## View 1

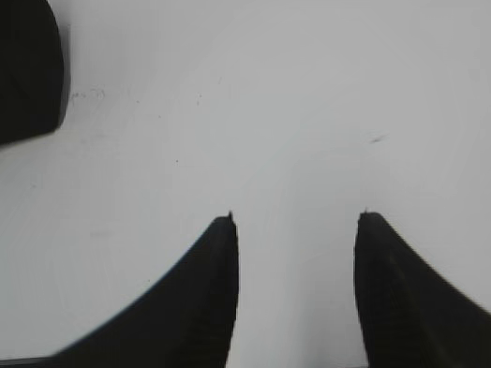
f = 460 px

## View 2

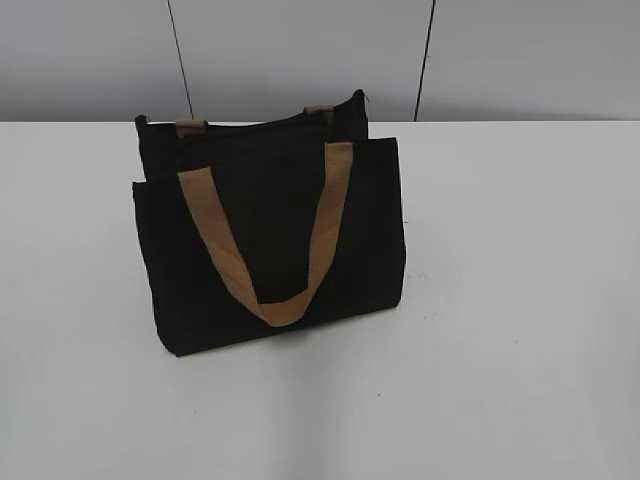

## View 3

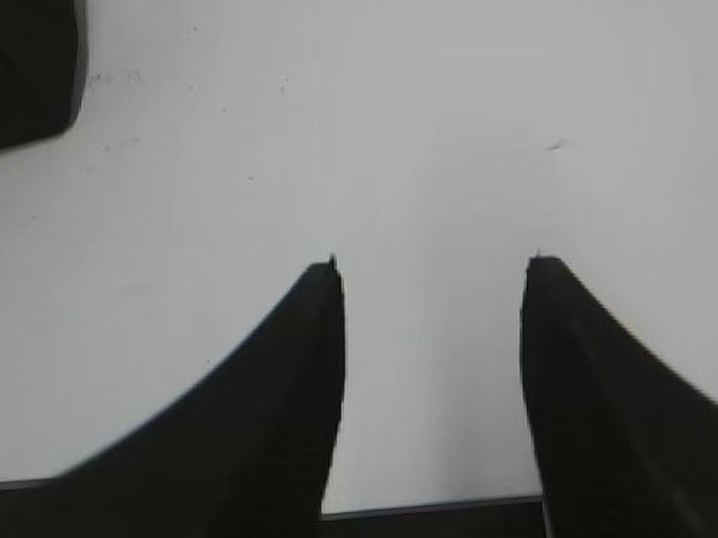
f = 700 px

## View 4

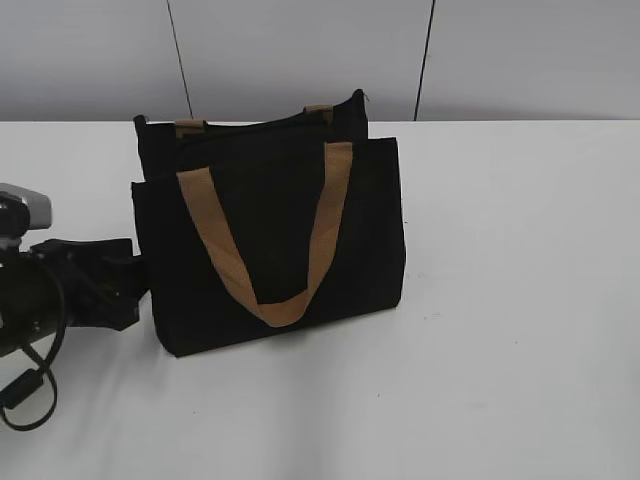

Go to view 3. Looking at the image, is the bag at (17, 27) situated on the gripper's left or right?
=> Left
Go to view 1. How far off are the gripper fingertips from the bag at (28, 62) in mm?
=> 367 millimetres
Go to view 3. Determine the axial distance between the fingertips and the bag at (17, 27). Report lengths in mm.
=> 285 millimetres
